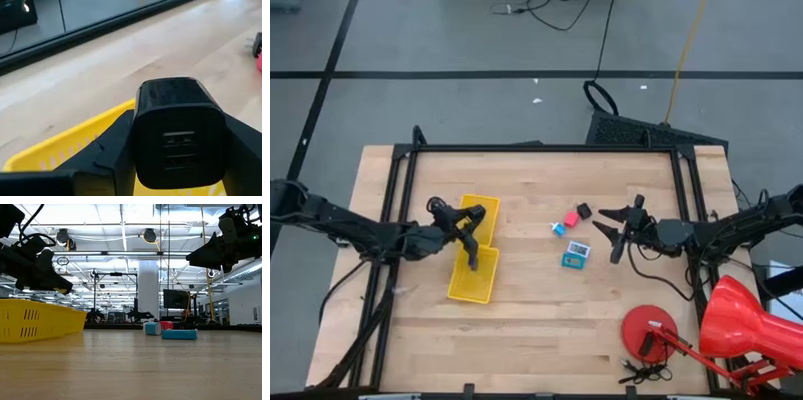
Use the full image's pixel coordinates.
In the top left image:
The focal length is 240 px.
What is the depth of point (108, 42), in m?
0.394
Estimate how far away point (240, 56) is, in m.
0.372
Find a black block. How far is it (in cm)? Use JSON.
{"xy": [179, 129], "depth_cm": 8.2}
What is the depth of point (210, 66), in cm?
34.8
